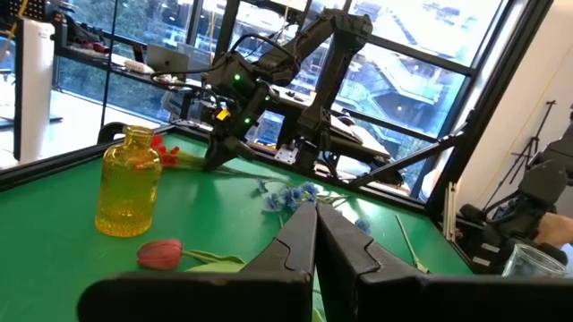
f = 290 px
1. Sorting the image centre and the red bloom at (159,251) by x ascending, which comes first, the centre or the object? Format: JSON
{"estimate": "the object"}
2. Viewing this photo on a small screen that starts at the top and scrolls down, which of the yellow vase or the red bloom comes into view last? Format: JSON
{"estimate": "the red bloom"}
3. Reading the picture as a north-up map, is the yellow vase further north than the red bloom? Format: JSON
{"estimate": "yes"}
